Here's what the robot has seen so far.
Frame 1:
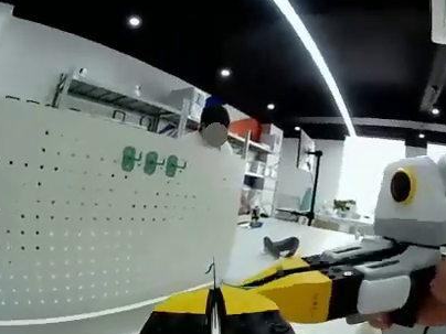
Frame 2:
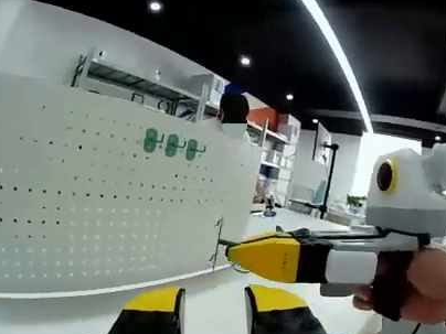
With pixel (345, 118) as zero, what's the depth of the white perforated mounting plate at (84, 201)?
I'd say -4.836 metres.
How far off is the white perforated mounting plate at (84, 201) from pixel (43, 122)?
My estimate is 0.148 metres.
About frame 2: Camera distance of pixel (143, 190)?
0.425 metres or so.
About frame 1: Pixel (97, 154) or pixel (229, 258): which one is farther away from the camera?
Pixel (229, 258) is farther.
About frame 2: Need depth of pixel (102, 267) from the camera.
It's roughly 0.372 metres from the lens.
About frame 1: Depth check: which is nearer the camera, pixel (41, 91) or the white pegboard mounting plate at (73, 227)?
It's the white pegboard mounting plate at (73, 227).
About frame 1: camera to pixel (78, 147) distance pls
Maybe 0.317 metres.
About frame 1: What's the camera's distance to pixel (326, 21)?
Pixel (326, 21) sits about 2.196 metres away.
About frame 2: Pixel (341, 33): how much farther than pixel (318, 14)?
0.700 metres.
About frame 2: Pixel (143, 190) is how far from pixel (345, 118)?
Close to 5.884 metres.
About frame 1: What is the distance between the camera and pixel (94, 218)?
Somewhere near 0.349 metres.
